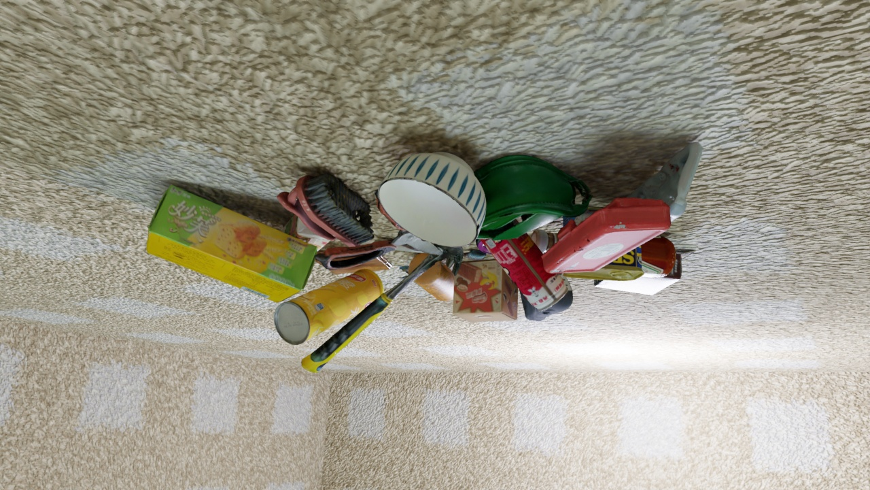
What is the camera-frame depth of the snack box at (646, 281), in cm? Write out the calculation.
Opposite edges: (595, 287), (681, 258)
Real span across the line of sight ≈ 14.6 cm
Span in pixels = √((681 - 595)² + (287 - 258)²) = 91 px
Focal length ≈ 620 px
Depth = focal length · real span / span in pixels = 620 · 14.6 / 91 = 99.5 cm
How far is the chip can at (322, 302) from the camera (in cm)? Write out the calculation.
Opposite edges: (277, 330), (380, 279)
Real span across the line of sight ≈ 19.0 cm
Span in pixels = √((380 - 277)² + (330 - 279)²) = 115 px
Depth = focal length · real span / span in pixels = 620 · 19.0 / 115 = 102.4 cm
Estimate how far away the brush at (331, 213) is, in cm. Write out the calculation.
Opposite edges: (297, 180), (371, 240)
Real span across the line of sight ≈ 11.8 cm
Span in pixels = √((371 - 297)² + (240 - 180)²) = 95 px
Depth = focal length · real span / span in pixels = 620 · 11.8 / 95 = 77.0 cm
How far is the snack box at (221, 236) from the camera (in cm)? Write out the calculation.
Opposite edges: (153, 215), (307, 280)
Real span across the line of sight ≈ 23.5 cm
Span in pixels = √((307 - 153)² + (280 - 215)²) = 167 px
Depth = focal length · real span / span in pixels = 620 · 23.5 / 167 = 87.2 cm
